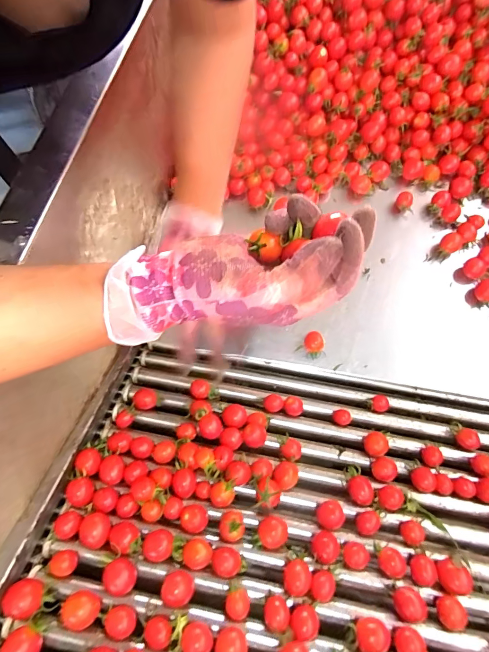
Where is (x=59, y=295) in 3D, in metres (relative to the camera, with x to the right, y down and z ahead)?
(-0.118, -0.020, 0.240)

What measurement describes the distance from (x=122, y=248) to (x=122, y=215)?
0.127 ft

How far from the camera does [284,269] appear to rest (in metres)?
0.214

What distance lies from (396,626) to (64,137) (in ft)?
1.783

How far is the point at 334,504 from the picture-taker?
0.396m

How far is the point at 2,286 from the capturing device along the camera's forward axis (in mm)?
233

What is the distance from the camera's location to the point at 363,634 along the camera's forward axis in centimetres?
32.3

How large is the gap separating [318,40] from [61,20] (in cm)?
45.8

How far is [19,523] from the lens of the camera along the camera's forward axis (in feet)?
1.138

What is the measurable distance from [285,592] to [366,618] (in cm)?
7.4

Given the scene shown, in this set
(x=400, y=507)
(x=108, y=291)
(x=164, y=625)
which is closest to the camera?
(x=108, y=291)

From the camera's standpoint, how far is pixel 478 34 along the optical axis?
54.9cm

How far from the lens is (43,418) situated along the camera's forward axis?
1.199 ft

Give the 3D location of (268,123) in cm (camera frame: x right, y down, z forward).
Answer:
(3.8, -31.3, 57.7)

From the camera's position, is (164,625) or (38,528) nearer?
(164,625)

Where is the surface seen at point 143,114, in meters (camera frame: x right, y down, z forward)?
(-0.124, -0.259, 0.460)

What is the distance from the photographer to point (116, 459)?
0.419 metres

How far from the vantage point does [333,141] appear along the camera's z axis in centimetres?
57.7

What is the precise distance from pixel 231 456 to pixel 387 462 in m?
0.184

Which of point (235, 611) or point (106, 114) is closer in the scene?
point (235, 611)

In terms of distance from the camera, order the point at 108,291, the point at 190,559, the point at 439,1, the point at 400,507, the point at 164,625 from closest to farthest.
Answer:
the point at 108,291 → the point at 164,625 → the point at 190,559 → the point at 400,507 → the point at 439,1

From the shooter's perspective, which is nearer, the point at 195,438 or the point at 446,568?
the point at 446,568

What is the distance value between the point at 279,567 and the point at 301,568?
0.093 ft
